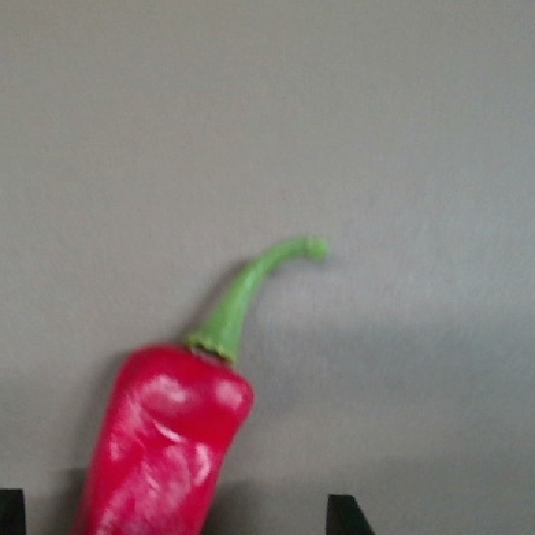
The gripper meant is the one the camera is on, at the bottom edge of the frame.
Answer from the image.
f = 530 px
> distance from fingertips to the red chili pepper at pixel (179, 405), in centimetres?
Roughly 4.1 centimetres.
